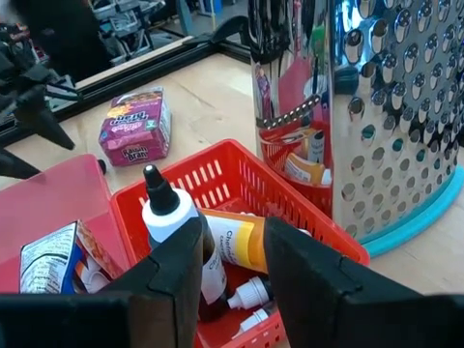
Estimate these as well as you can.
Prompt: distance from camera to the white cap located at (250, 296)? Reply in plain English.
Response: 196 mm or so.

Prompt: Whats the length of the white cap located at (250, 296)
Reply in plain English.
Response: Roughly 25 mm.

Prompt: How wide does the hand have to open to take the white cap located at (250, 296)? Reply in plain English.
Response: Somewhere near 14 mm.

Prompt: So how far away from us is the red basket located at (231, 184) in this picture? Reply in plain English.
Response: Roughly 273 mm.

